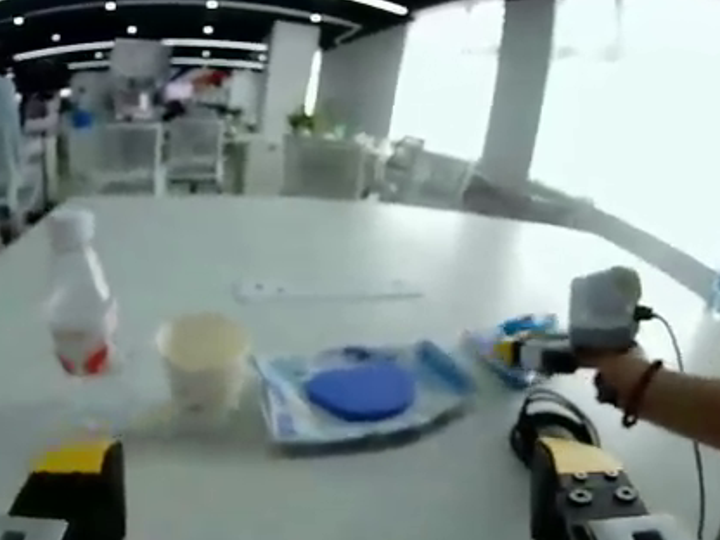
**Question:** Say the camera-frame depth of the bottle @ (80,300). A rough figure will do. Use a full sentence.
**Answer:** The range from the camera to the bottle @ (80,300) is 19 cm.

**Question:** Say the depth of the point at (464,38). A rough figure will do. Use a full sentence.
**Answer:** The range from the camera to the point at (464,38) is 313 cm.

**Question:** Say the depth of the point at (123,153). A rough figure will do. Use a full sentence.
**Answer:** The range from the camera to the point at (123,153) is 186 cm.

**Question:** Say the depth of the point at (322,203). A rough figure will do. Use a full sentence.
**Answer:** The range from the camera to the point at (322,203) is 105 cm.

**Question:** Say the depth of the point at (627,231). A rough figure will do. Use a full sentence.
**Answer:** The range from the camera to the point at (627,231) is 185 cm.

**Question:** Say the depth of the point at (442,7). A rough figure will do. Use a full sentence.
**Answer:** The range from the camera to the point at (442,7) is 336 cm.

